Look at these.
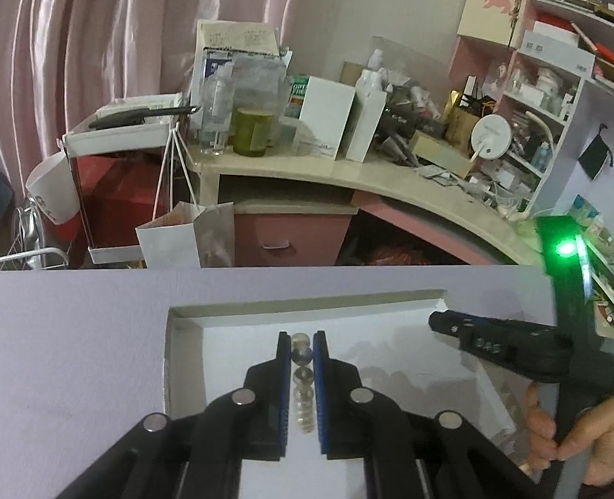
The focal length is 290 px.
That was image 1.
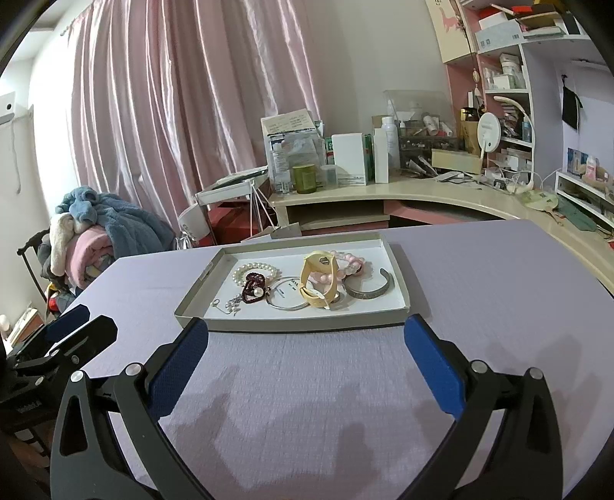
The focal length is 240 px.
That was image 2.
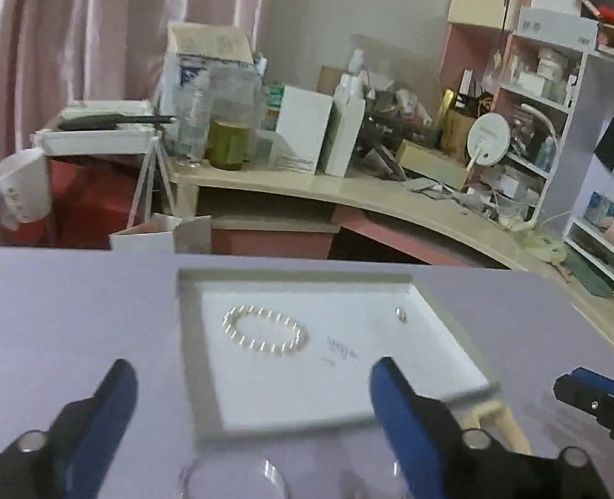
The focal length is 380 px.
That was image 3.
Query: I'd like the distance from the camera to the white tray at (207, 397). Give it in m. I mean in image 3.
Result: roughly 0.270 m
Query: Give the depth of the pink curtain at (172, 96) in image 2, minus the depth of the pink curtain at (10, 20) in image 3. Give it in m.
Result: 0.233 m
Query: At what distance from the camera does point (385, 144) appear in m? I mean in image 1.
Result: roughly 0.812 m
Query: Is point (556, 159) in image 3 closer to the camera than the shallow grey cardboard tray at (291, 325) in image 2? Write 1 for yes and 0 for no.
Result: 0
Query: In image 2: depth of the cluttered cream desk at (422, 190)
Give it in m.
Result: roughly 0.696 m
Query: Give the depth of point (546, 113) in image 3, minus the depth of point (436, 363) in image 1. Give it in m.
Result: 0.646 m
